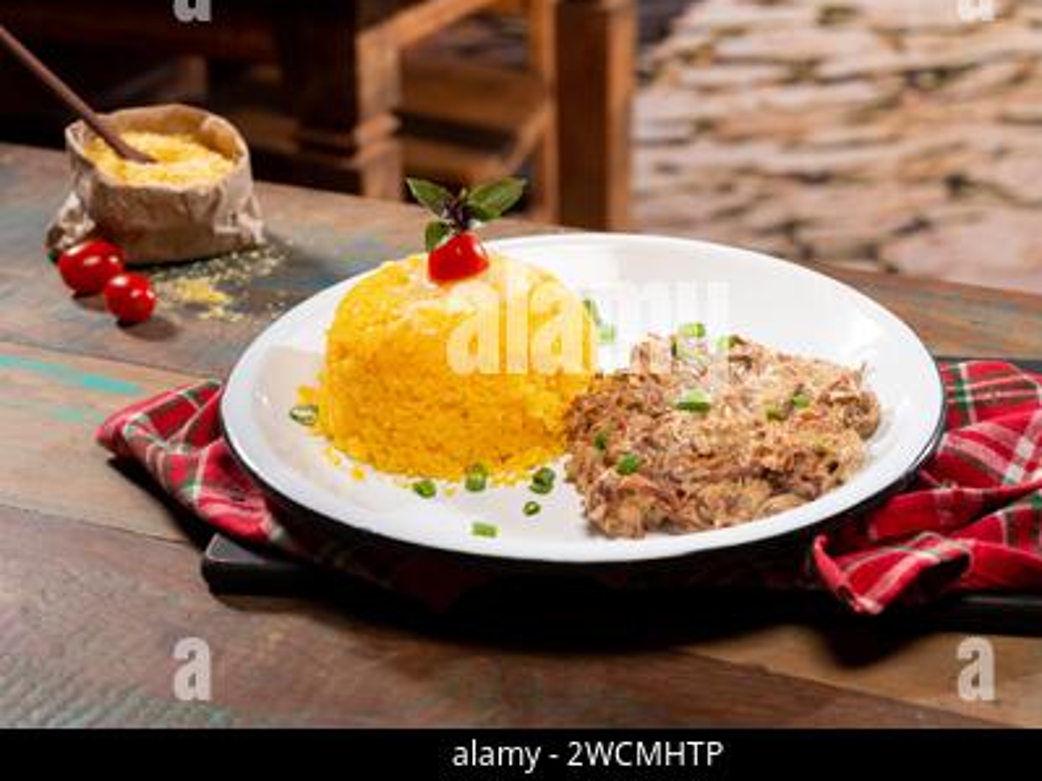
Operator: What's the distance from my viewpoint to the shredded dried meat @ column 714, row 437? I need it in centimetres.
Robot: Approx. 82 cm
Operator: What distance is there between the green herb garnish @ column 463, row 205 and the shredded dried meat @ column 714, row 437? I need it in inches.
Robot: Approx. 6 in
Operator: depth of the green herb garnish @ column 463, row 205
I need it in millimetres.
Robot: Approx. 898 mm
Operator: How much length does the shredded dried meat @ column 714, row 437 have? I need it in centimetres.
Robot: Approx. 11 cm
